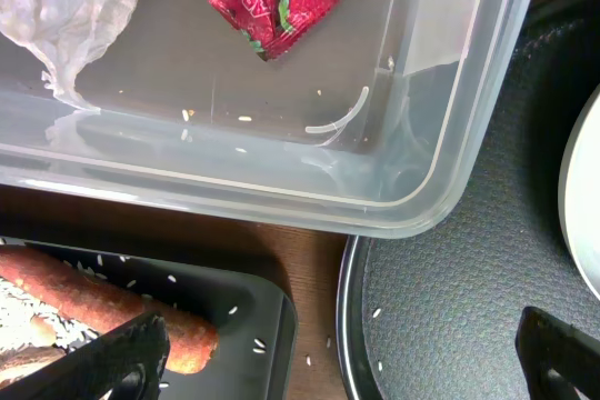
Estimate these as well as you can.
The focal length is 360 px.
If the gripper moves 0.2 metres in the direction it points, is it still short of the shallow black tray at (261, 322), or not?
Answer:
No.
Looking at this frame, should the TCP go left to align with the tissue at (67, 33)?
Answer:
Yes.
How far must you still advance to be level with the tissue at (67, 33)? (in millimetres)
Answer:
104 millimetres.
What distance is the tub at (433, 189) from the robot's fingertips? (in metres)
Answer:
0.045 metres.
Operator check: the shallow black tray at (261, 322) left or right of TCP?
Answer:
Left.
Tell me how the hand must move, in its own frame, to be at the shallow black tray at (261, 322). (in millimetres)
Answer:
49 millimetres left, 86 millimetres down, 88 millimetres forward.
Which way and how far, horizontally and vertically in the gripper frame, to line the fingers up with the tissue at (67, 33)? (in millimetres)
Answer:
123 millimetres left, 69 millimetres up.
